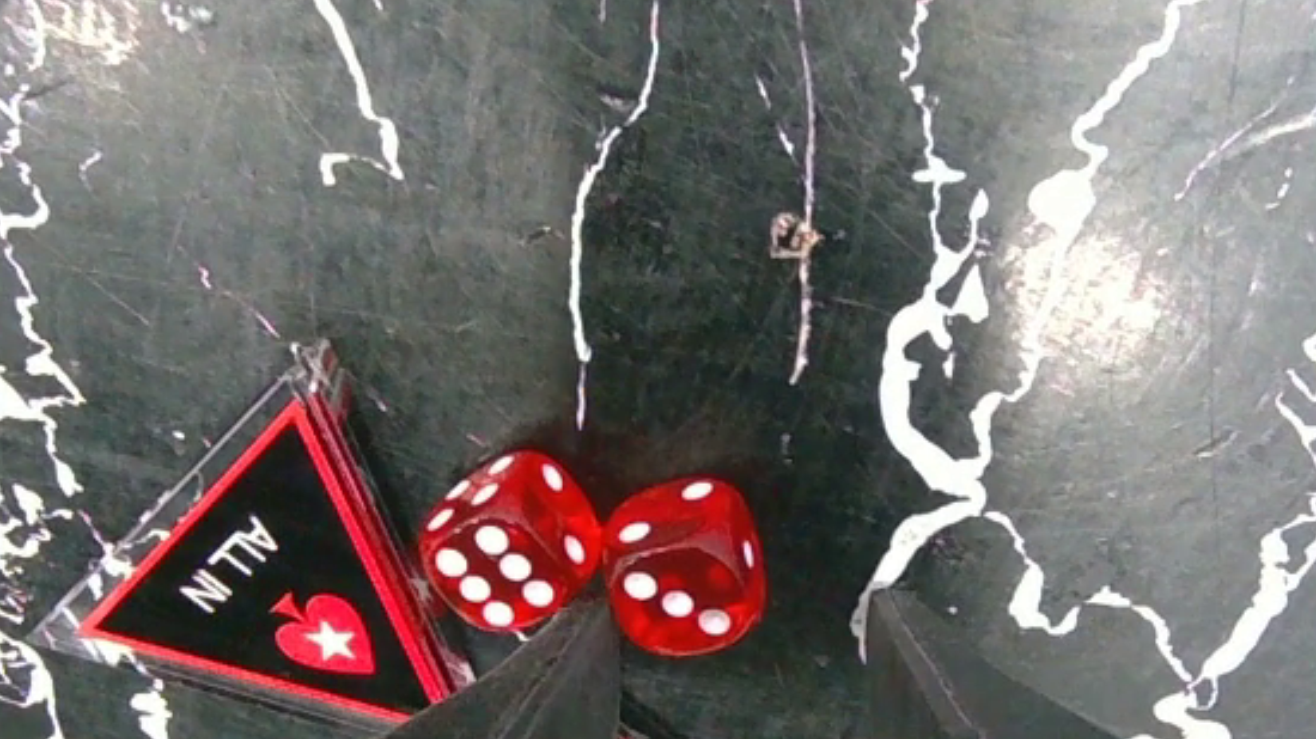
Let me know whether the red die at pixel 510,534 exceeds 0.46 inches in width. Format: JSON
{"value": true}
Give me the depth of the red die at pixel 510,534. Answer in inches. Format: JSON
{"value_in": 5.2}
